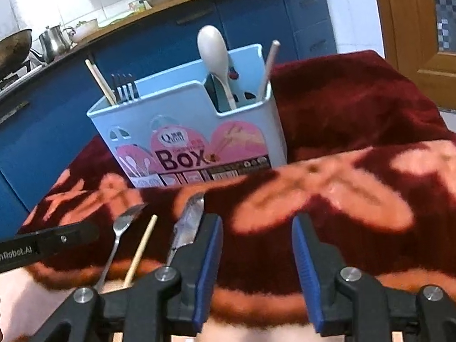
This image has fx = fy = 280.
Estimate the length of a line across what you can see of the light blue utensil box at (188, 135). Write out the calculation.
Physical size ≈ 12.4 cm
Opposite edges: (171, 68), (200, 181)
Apparent size = √((200 - 171)² + (181 - 68)²) = 117 px
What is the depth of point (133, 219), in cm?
25.0
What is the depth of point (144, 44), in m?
0.738
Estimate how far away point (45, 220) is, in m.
0.299
